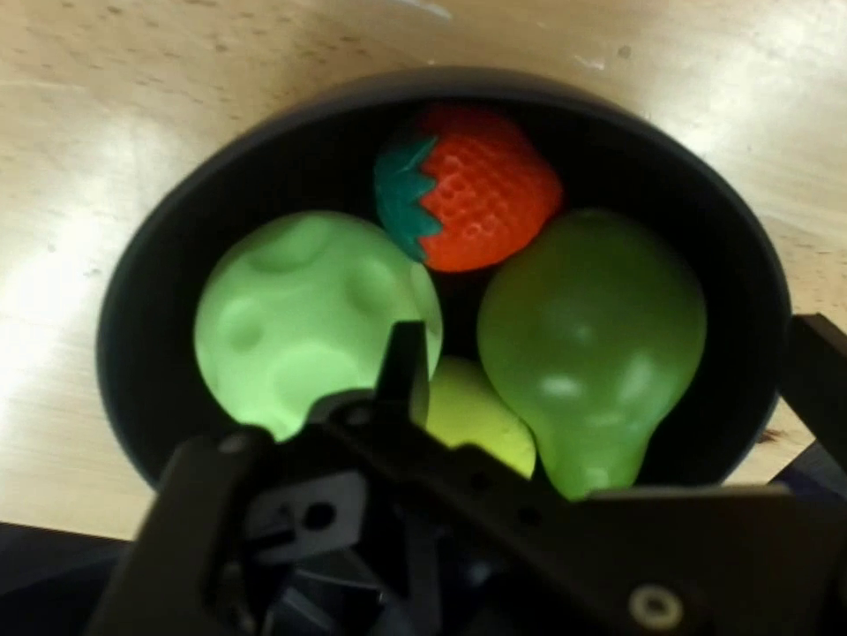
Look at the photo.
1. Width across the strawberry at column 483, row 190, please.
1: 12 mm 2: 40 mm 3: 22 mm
2
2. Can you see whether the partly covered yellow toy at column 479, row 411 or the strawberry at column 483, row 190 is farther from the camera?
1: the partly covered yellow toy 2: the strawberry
1
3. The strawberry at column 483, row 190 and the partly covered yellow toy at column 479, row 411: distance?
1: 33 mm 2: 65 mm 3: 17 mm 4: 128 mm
2
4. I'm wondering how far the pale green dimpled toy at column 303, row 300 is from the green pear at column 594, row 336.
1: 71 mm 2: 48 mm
1
